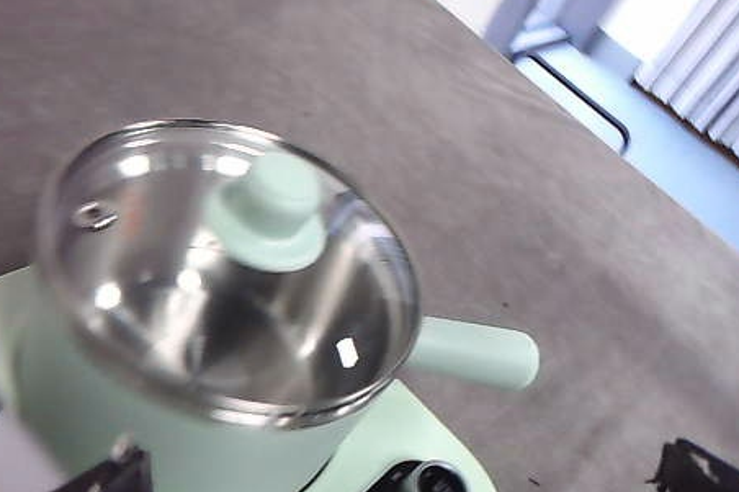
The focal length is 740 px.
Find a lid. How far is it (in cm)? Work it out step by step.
Pixel: (211, 259)
Opposite edges: (53, 179), (400, 363)
Span in pixels = √((400 − 53)² + (363 − 179)²) = 393 px
Real span ≈ 15.2 cm
Depth = focal length × real span ÷ span in pixels = 740 × 15.2 ÷ 393 = 28.6 cm
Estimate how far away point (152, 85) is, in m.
0.590
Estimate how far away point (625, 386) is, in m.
0.599
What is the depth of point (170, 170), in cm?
31.2
